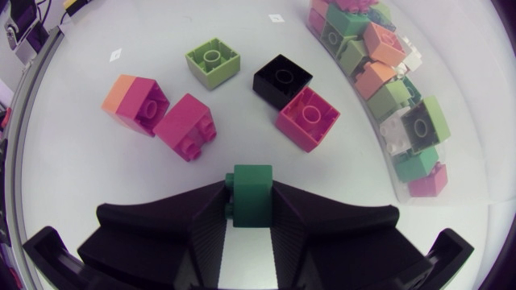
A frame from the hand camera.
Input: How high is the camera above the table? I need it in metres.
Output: It's 0.12 metres up.
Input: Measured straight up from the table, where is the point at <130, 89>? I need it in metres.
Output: It's 0.03 metres up.
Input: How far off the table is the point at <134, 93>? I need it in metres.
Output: It's 0.03 metres up.
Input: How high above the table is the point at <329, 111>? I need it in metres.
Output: Its height is 0.02 metres.
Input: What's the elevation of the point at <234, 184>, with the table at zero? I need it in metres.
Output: It's 0.03 metres up.
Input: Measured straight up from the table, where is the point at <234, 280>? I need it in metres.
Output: It's 0.00 metres up.
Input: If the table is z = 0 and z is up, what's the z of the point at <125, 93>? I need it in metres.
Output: It's 0.03 metres up.
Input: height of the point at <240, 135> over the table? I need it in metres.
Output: Its height is 0.00 metres.
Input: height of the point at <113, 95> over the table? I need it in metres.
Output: Its height is 0.03 metres.
